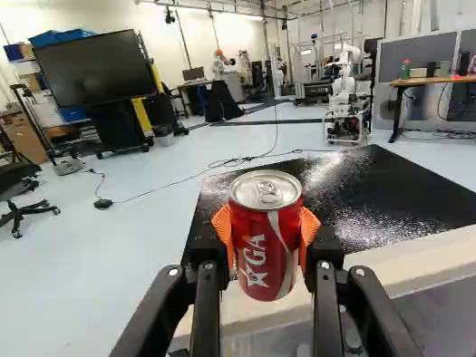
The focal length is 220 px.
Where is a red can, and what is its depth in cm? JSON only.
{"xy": [265, 203], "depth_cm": 15.6}
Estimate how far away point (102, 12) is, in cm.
482.1
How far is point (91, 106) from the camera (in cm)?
346.6
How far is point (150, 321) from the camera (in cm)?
9.5
